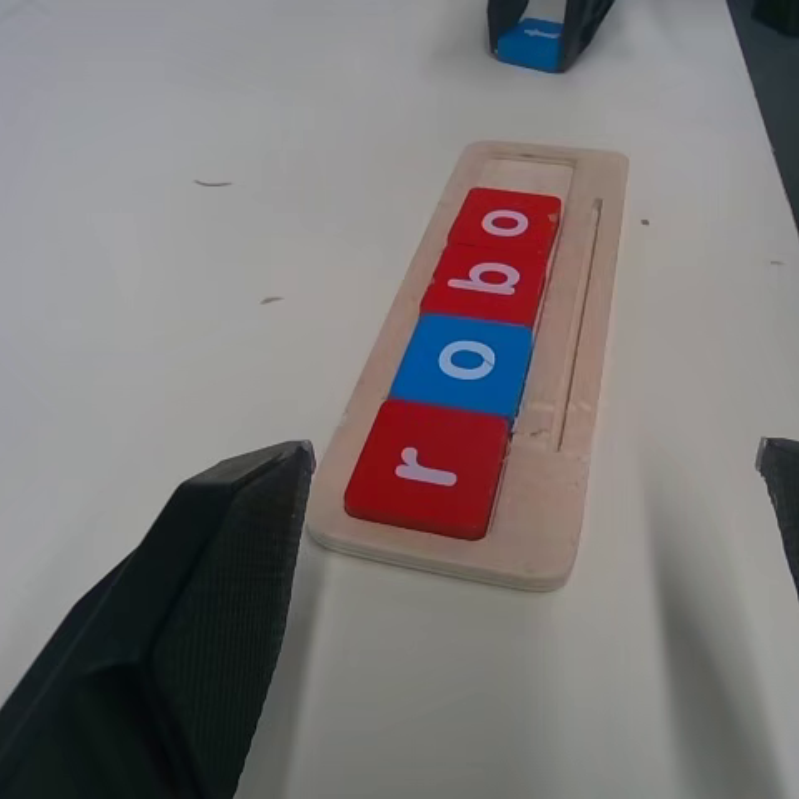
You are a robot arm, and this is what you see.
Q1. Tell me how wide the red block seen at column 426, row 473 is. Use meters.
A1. I'd estimate 0.033 m.

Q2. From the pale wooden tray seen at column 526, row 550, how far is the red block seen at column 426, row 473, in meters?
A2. It's about 0.028 m.

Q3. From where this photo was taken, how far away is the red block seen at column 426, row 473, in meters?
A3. Looks like 0.151 m.

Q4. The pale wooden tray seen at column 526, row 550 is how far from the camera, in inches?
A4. About 5.8 in from the camera.

